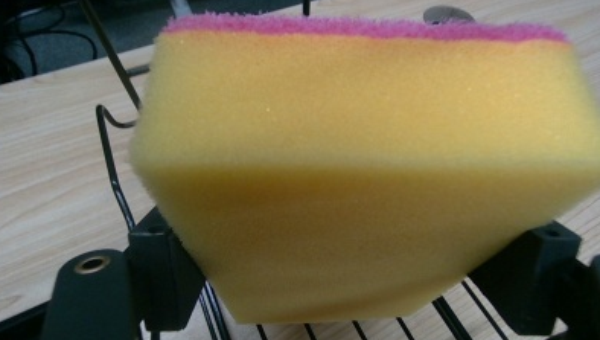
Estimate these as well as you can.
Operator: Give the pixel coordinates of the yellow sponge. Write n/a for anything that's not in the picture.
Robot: (375,165)
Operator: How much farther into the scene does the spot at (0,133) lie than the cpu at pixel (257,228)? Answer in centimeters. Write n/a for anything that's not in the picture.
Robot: n/a
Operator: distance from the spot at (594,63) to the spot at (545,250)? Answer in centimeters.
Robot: roughly 32.1 cm
